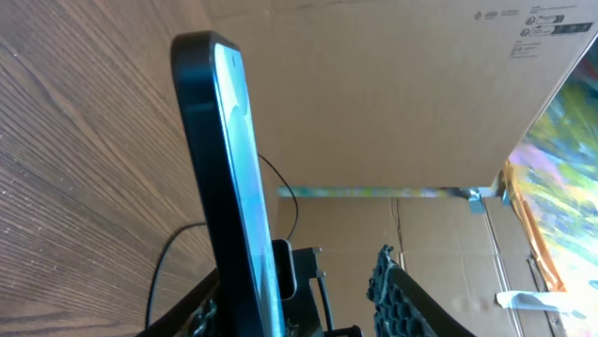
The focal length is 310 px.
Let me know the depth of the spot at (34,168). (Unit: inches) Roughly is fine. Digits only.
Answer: 10
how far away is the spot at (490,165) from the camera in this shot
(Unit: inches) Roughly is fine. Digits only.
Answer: 38
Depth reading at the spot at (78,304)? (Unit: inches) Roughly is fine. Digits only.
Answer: 11
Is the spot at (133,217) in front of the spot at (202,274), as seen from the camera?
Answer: Yes
